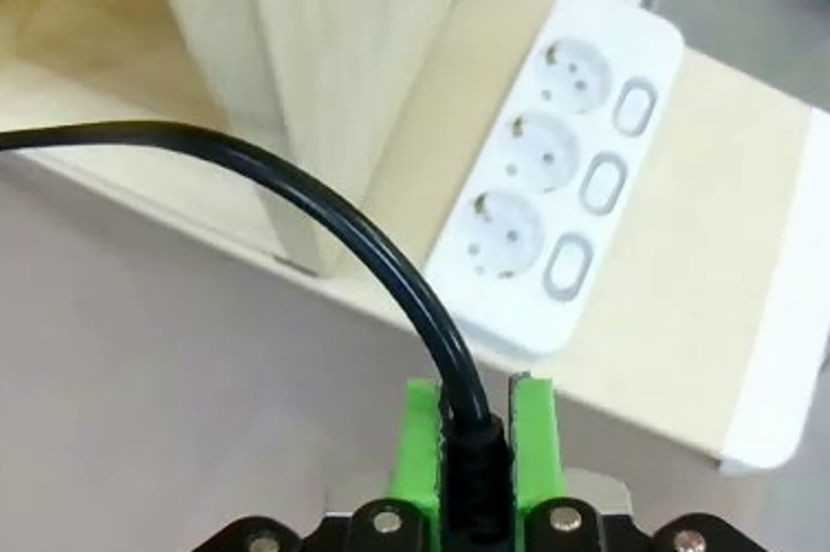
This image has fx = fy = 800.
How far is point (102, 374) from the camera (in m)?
0.39
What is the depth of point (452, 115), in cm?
39.1
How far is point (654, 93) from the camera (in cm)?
36.7
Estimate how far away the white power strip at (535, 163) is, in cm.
35.8
